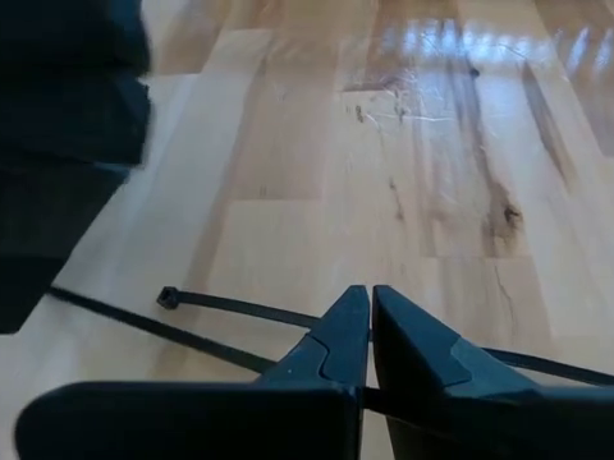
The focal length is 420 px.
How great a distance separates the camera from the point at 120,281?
183 mm

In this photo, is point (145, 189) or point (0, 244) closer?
point (0, 244)

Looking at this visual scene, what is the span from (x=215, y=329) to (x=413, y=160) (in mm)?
122

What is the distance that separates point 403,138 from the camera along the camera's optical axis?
0.701 feet

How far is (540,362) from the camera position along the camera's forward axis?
0.447 feet

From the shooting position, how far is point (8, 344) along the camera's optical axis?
172 mm

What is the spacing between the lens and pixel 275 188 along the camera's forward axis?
8.06 inches

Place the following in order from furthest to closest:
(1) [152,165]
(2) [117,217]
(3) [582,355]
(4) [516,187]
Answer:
(1) [152,165] → (2) [117,217] → (4) [516,187] → (3) [582,355]

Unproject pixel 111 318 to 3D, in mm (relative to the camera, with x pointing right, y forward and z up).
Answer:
(-79, 172, -36)

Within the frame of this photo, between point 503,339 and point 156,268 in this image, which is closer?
point 503,339

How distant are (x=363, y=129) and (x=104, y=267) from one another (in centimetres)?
14.4

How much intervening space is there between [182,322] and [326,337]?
0.357 feet

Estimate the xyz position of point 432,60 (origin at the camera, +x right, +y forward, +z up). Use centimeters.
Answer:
(7.8, 25.2, 10.5)

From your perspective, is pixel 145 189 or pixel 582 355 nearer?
pixel 582 355

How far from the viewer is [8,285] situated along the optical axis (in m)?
0.145

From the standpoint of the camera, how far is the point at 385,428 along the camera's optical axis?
13.2 centimetres

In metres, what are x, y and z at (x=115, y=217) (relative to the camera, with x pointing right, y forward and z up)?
(-0.093, 0.207, 0.006)

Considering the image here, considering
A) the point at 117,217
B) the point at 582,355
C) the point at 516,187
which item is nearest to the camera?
the point at 582,355

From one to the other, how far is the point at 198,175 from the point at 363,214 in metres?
0.090

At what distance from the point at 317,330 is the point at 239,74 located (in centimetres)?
23.3

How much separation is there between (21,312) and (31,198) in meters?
0.046

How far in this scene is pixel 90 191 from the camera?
0.451ft

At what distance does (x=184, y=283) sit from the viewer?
0.584 ft
